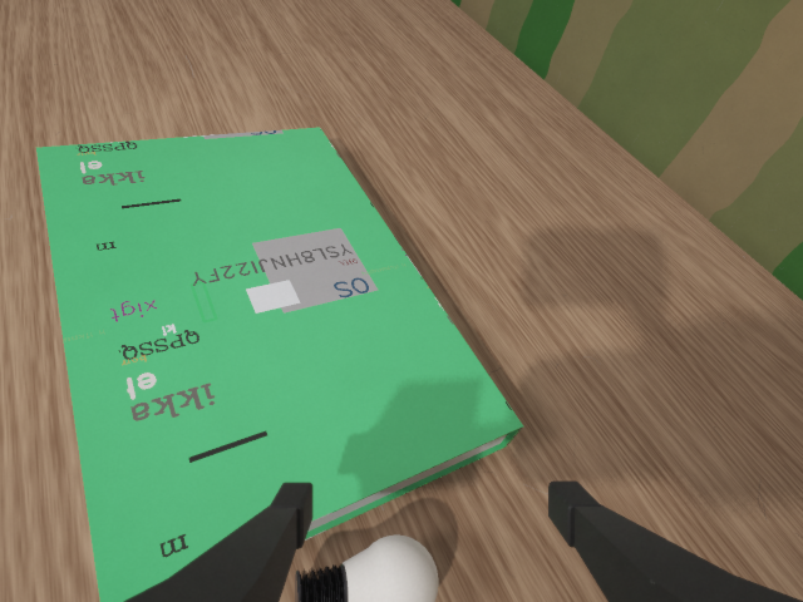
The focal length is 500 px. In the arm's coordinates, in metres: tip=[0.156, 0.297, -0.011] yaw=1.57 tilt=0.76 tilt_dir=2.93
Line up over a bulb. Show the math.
Bulb: pixel (374, 576)
Where the gripper would land, going straight down: (404, 536)
Offset right in the picture ~ -0.009 m
Offset up in the picture ~ -0.012 m
Picture right, in the arm's axes = (cos(yaw), sin(yaw)) = (cos(1.57), sin(1.57)) = (0.001, 1.000)
Picture up, in the arm's axes = (-sin(yaw), cos(yaw)) = (-1.000, 0.001)
Move = offset right * picture right + offset up * picture up = -0.009 * (0.001, 1.000) + (-0.012) * (-1.000, 0.001) = (0.012, -0.009) m
Target = tip + move = (0.156, 0.297) + (0.012, -0.009) = (0.168, 0.288) m
Length of the move = sqrt(0.012**2 + (-0.009)**2) = 0.015 m
Lined up before the move (within 0.02 m)? 0.015 < 0.02, so yes
